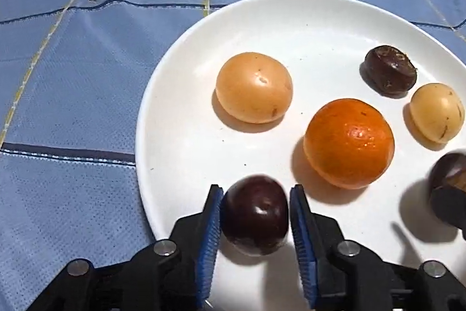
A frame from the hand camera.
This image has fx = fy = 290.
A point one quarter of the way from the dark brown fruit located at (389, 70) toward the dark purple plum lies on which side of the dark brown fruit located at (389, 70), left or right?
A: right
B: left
B

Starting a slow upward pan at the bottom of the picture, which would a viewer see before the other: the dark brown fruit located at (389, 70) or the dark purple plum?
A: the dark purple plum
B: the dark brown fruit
A

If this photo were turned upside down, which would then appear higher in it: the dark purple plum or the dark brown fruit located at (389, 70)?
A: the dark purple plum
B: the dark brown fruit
A

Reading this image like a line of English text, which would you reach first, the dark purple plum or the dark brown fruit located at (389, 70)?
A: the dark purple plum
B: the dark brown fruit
A

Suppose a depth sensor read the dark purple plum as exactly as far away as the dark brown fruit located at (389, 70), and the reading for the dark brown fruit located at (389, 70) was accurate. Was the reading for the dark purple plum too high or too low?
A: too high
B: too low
A

